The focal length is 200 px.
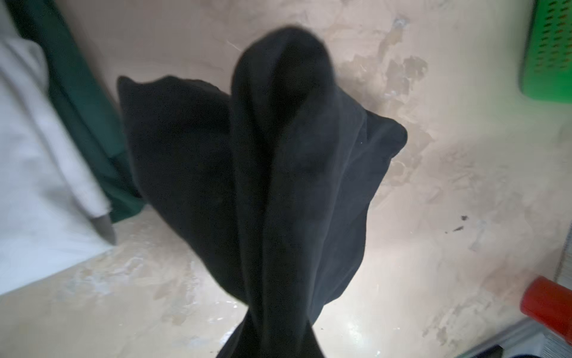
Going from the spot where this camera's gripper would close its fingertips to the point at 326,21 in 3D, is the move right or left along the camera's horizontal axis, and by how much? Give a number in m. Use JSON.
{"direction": "right", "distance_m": 0.050}

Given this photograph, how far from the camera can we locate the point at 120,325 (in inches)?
8.00

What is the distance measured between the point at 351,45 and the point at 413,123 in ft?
0.417

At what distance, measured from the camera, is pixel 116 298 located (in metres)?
0.196

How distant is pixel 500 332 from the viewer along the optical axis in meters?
0.474

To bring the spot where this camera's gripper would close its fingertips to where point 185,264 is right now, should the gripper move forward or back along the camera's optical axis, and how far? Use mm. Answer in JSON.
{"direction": "forward", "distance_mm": 115}

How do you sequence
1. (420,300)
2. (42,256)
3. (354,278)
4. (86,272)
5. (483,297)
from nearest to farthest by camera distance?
(42,256) → (86,272) → (354,278) → (420,300) → (483,297)

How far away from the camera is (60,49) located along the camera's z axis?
12.8cm

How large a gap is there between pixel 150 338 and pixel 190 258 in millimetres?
96

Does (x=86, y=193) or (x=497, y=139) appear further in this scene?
(x=497, y=139)

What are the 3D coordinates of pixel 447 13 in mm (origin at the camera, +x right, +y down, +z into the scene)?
(205, -179, 239)

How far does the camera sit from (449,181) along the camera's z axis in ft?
0.998

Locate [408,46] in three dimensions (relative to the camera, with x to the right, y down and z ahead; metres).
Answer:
(0.154, -0.138, 0.232)

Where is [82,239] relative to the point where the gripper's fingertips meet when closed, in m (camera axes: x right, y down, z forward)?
(-0.135, -0.008, 0.046)

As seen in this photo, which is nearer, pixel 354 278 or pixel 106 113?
pixel 106 113

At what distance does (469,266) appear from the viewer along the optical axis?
37.2cm

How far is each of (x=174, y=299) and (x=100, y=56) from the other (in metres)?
0.220

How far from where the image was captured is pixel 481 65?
10.76 inches

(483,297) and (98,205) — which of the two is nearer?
(98,205)

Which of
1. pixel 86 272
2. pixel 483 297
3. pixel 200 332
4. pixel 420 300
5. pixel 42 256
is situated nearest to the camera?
pixel 42 256

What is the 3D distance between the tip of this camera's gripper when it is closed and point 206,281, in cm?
16.0

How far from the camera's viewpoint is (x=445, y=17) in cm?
23.9

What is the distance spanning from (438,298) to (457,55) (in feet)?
1.227

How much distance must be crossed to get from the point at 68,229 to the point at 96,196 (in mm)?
25

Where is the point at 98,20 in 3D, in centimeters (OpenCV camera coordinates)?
(-13.2, -10.6, 14.8)

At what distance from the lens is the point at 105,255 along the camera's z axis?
0.185m

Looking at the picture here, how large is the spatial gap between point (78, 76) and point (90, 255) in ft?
0.387
